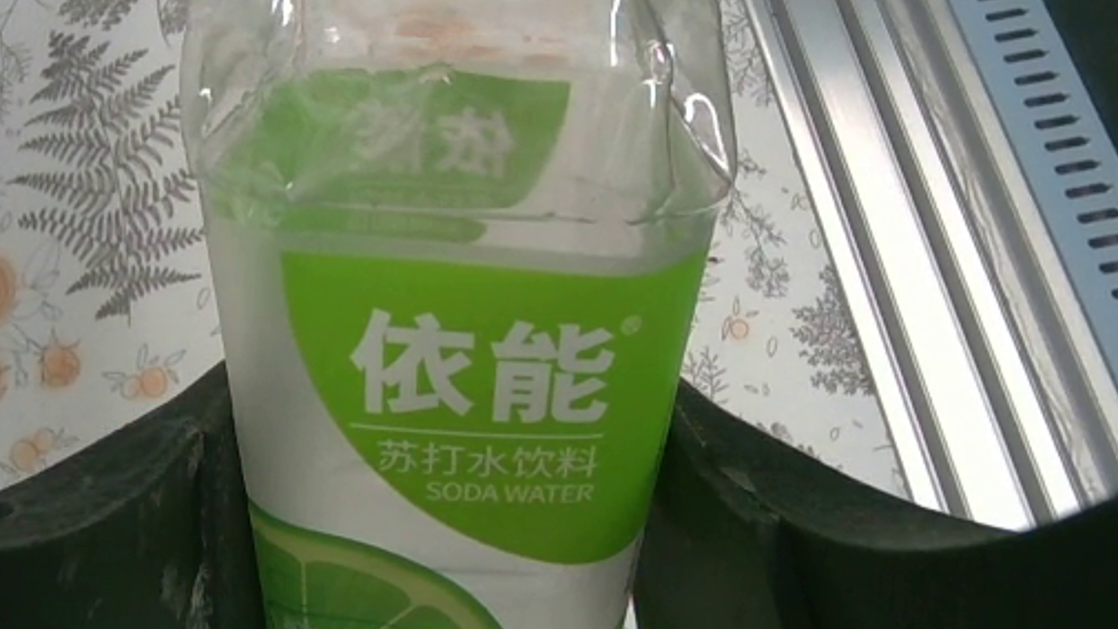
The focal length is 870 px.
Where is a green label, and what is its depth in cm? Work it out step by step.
Position in the image: (503, 393)
Endpoints: (327, 407), (668, 409)
Apparent span = √((668 − 327)² + (409 − 407)²) = 341 px
Actual span ≈ 3.8 cm
Distance = focal length × actual span / apparent span = 870 × 3.8 / 341 = 9.7 cm
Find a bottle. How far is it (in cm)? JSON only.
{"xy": [459, 111], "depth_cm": 8.5}
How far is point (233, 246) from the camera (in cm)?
9.0
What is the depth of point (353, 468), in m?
0.094
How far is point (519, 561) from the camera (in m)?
0.100
